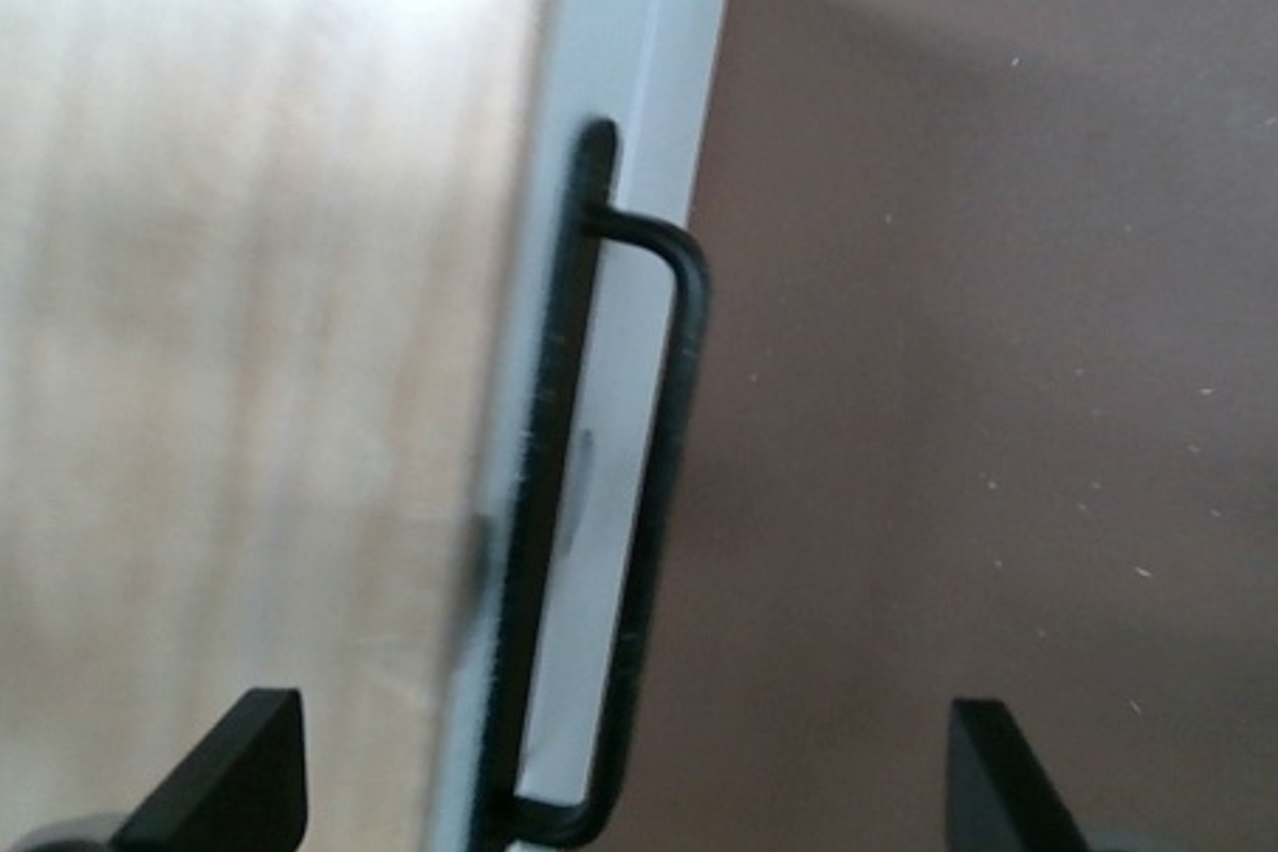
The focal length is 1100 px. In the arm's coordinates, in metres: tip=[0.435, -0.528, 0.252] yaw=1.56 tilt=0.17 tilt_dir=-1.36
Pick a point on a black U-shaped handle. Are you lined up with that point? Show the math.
Black U-shaped handle: pixel (509, 816)
Going straight down, the gripper lands at: (786, 423)
Gap right in the image ≈ -0.052 m
Gap up in the image ≈ -0.064 m
Image right, in the arm's axes = (cos(yaw), sin(yaw)) = (cos(1.56), sin(1.56)) = (0.011, 1.000)
Image up, in the arm's axes = (-sin(yaw), cos(yaw)) = (-1.000, 0.011)
Move = gap right * image right + gap up * image up = -0.052 * (0.011, 1.000) + (-0.064) * (-1.000, 0.011) = (0.063, -0.053) m
New position = tip + move = (0.435, -0.528) + (0.063, -0.053) = (0.498, -0.581) m
Length of the move = sqrt(0.063^2 + (-0.053)^2) = 0.082 m
Lined up (within 0.02 m)? 0.082 >= 0.02, so no
